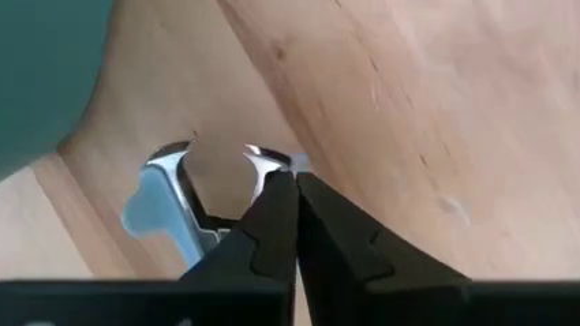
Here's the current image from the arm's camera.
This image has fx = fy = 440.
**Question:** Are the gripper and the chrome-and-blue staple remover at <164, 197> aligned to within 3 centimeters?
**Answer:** no

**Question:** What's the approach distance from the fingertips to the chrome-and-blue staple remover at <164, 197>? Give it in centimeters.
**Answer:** Close to 3.0 centimeters.

